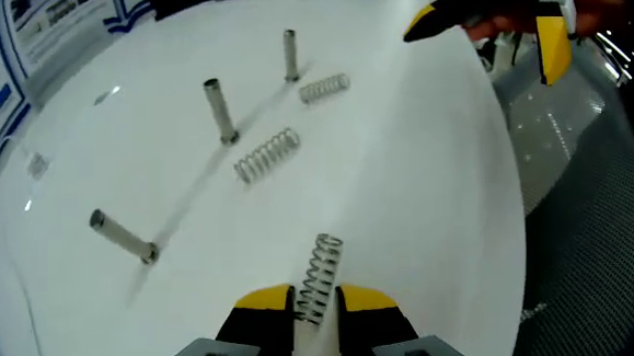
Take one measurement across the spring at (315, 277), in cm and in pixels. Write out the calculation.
Physical size ≈ 1.6 cm
Opposite edges: (305, 274), (333, 283)
Apparent size = √((333 - 305)² + (283 - 274)²) = 29 px
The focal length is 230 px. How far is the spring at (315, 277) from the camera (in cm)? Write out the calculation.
Depth = focal length · physical size / apparent size = 230 · 1.6 / 29 = 12.7 cm
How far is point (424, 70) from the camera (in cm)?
26.2
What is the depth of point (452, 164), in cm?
17.1
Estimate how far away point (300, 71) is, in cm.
25.1
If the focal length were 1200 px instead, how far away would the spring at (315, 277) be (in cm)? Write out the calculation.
Depth = focal length · physical size / apparent size = 1200 · 1.6 / 29 = 66.2 cm
